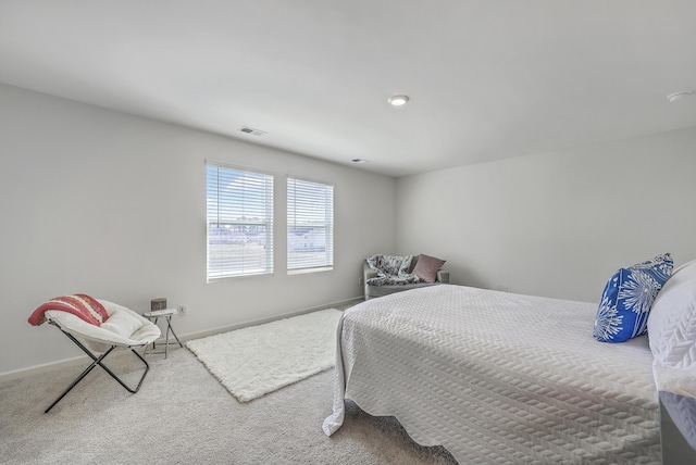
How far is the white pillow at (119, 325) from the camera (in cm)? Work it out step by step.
Edges: (101, 326), (142, 323)
Real size ≈ 35.1 cm
Apparent size = √((142 - 101)² + (326 - 323)²) = 41 px
Focal length ≈ 290 px
Depth = focal length · real size / apparent size = 290 · 35.1 / 41 = 248.3 cm
